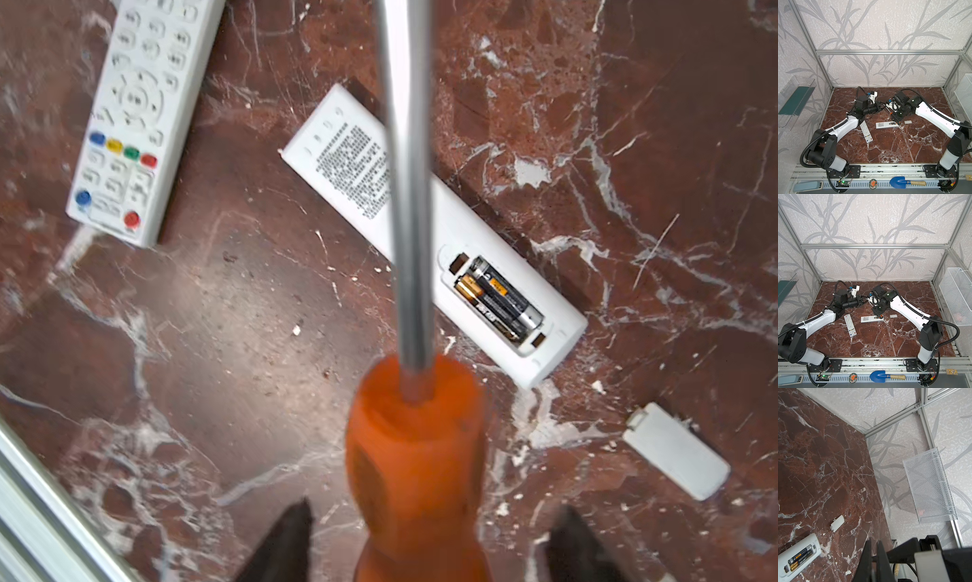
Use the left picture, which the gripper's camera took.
> How would you describe where the white remote control at (346, 164) is, relative to the fingers, on all three gripper axes? Measure in cm. Round it.
Left: 4 centimetres, up: 2 centimetres and forward: 18 centimetres.
